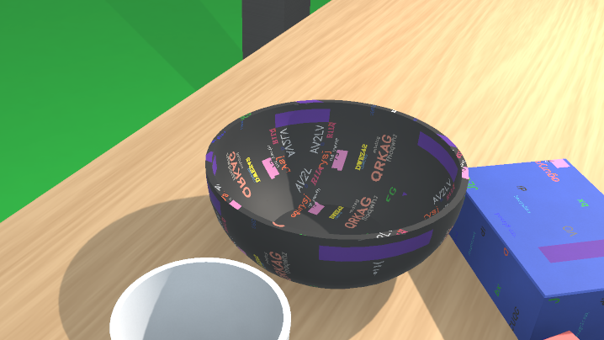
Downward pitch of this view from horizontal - 33°
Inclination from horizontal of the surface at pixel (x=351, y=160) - 56°
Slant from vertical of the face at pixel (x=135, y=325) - 4°
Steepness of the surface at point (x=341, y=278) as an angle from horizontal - 67°
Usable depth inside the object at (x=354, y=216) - 0.06 meters
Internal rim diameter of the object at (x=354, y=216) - 0.14 meters
